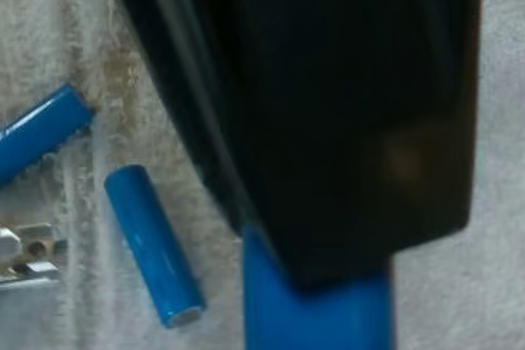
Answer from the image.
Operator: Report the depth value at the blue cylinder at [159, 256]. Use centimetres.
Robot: Roughly 32.9 centimetres from the viewpoint.
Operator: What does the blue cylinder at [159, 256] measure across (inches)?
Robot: Around 0.7 inches, I'd say.
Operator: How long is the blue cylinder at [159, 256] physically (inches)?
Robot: About 2.6 inches, I think.
